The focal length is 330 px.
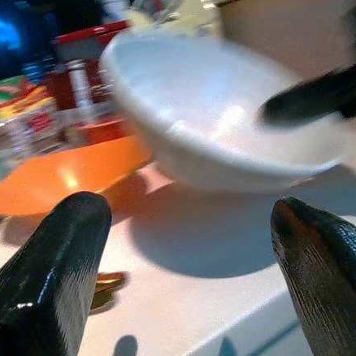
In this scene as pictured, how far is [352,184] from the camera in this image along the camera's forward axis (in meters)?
0.32

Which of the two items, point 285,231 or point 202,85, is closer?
point 285,231

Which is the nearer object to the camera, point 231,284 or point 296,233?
point 296,233

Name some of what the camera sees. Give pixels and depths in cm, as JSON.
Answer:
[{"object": "white bowl", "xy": [216, 115], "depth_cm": 30.2}]

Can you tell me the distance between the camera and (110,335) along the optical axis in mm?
213

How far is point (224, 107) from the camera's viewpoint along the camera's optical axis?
1.000 ft

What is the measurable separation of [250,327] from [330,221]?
0.521ft

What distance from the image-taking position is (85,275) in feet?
0.26

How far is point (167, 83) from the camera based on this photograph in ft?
0.94

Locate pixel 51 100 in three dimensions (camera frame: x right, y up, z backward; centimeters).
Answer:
(-20.2, 12.4, -52.2)

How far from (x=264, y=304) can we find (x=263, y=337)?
0.03 meters

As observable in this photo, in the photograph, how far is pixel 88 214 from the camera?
83 millimetres

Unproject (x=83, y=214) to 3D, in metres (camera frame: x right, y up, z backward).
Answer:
(-0.023, -0.009, -0.081)

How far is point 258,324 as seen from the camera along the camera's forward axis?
0.709ft

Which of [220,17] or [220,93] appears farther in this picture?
[220,17]

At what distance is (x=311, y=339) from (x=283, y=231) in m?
0.03

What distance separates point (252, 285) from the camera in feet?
0.76

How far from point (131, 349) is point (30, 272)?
0.16m
